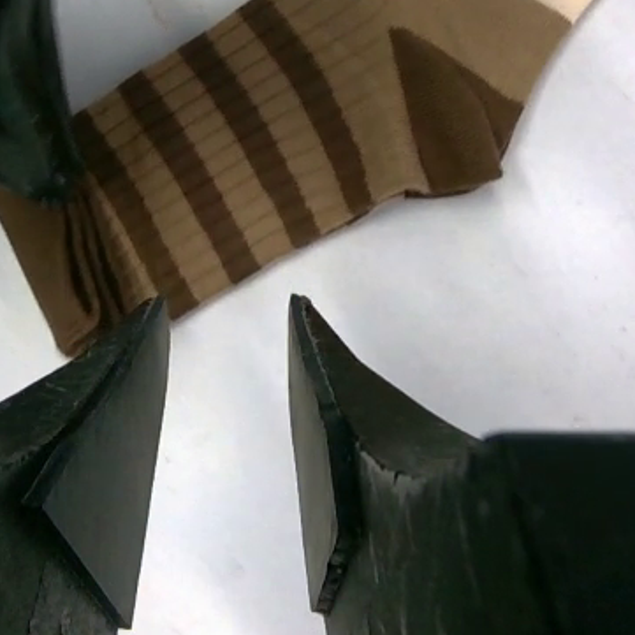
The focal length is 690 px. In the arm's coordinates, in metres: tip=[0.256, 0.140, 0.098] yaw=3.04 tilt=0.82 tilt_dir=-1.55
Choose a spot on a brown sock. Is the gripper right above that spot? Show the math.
Brown sock: at (370, 83)
Going straight down, the gripper lands at: (271, 268)
Gap right in the image ≈ 0.033 m
Gap up in the image ≈ 0.062 m
Image right, in the arm's axes = (cos(yaw), sin(yaw)) = (cos(3.04), sin(3.04)) = (-0.995, 0.101)
Image up, in the arm's axes = (-sin(yaw), cos(yaw)) = (-0.101, -0.995)
Move = gap right × image right + gap up × image up = 0.033 × (-0.995, 0.101) + 0.062 × (-0.101, -0.995) = (-0.039, -0.058) m
Goal = tip + move = (0.256, 0.140) + (-0.039, -0.058) = (0.217, 0.082) m
Length of the move = √((-0.039)² + (-0.058)²) = 0.070 m
Lined up (within 0.02 m)? 0.070 ≥ 0.02, so no
